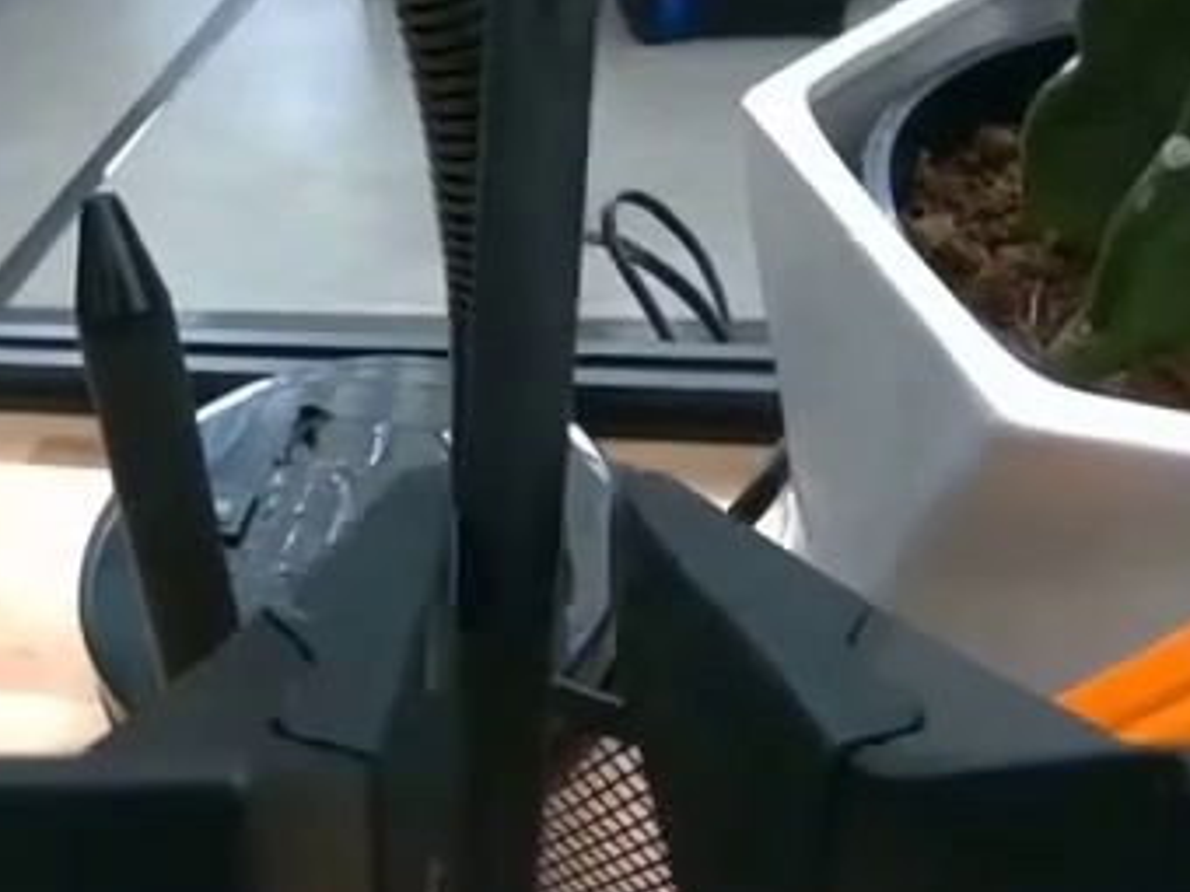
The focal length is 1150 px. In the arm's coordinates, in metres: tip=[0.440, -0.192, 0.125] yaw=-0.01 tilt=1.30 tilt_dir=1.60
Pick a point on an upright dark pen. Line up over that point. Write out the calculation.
Upright dark pen: pixel (505, 166)
Spot straight below the gripper: (551, 527)
Gap right in the image ≈ 0.001 m
Gap up in the image ≈ 0.006 m
Image right, in the arm's axes = (cos(yaw), sin(yaw)) = (cos(-0.01), sin(-0.01)) = (1.000, -0.010)
Image up, in the arm's axes = (-sin(yaw), cos(yaw)) = (0.010, 1.000)
Move = gap right × image right + gap up × image up = 0.001 × (1.000, -0.010) + 0.006 × (0.010, 1.000) = (0.001, 0.006) m
Target = tip + move = (0.440, -0.192) + (0.001, 0.006) = (0.441, -0.186) m
Distance to move = √(0.001² + 0.006²) = 0.006 m
Lined up to begin with (within 0.02 m)? 0.006 < 0.02, so yes
